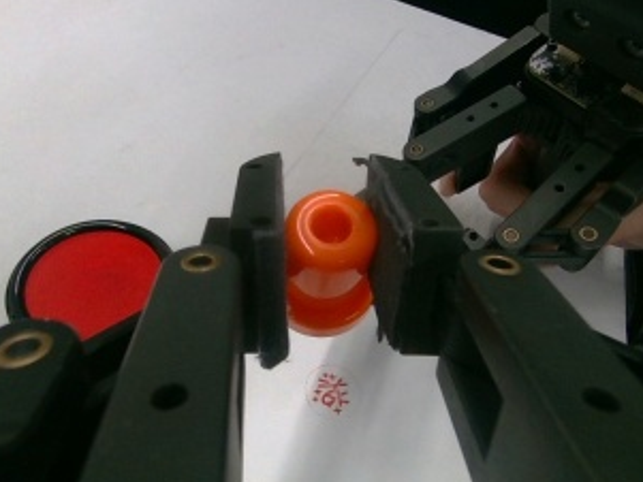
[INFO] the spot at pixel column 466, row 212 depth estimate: 28.5 centimetres
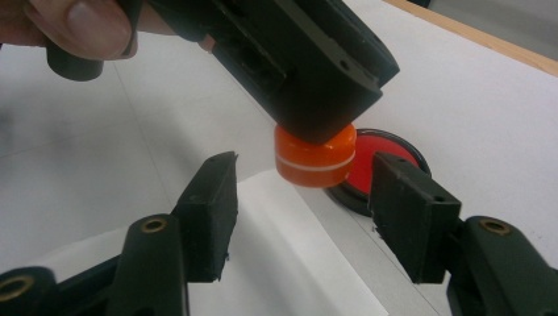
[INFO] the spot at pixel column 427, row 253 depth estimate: 7.3 centimetres
